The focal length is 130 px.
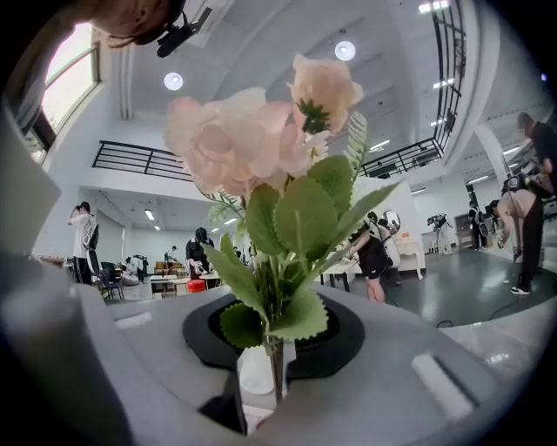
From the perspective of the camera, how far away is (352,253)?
3.923 feet

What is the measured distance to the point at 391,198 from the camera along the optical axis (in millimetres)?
2516

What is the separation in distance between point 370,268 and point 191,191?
3796 millimetres

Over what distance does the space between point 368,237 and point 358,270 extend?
2482 mm

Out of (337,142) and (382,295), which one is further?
(337,142)

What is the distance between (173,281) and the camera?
2.032 m

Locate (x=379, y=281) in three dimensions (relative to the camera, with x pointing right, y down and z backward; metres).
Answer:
(1.077, 0.669, -1.126)

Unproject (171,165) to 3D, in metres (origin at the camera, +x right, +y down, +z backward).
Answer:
(-2.831, -1.409, -2.771)

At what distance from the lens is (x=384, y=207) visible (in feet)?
8.576

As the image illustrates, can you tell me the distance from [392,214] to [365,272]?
2190 millimetres

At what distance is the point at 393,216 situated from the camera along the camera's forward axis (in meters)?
2.440

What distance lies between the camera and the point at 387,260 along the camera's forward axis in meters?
1.143

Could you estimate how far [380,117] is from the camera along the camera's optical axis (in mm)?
3879

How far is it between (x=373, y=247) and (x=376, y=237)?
0.365 feet

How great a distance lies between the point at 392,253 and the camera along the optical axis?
3.780ft
